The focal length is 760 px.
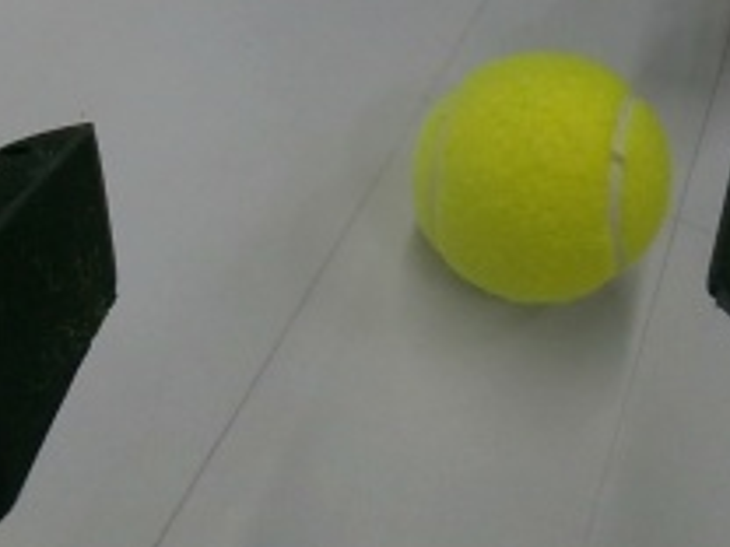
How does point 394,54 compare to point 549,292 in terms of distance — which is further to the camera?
point 394,54

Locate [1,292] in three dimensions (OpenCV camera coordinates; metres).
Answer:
(-0.036, 0.002, 0.076)

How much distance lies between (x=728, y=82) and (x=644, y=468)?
0.542ft

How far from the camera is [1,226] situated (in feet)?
0.250

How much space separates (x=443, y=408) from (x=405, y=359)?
0.017 meters

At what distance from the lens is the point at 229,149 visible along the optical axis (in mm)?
237

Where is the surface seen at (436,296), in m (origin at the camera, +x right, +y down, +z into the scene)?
(0.021, 0.006, 0.221)

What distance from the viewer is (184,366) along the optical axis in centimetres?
19.9

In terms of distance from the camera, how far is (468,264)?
0.638 feet

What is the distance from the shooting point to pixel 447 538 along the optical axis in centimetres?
18.8

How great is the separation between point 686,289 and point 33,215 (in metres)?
0.205

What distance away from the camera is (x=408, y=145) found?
0.816 ft

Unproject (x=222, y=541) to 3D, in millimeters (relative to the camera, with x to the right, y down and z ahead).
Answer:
(-33, 62, 179)

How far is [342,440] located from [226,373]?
3.5 cm

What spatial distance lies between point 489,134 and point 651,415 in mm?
94

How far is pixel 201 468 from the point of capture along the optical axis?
7.35 inches

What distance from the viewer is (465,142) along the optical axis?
18.2cm

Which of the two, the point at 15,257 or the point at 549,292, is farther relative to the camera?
the point at 549,292

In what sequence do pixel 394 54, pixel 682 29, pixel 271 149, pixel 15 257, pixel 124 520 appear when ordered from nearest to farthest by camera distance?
pixel 15 257, pixel 124 520, pixel 271 149, pixel 394 54, pixel 682 29

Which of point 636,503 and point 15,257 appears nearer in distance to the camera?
point 15,257

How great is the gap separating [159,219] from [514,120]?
0.106 meters

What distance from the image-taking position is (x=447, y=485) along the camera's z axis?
19.4 cm

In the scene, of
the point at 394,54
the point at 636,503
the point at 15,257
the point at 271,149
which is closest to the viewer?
the point at 15,257
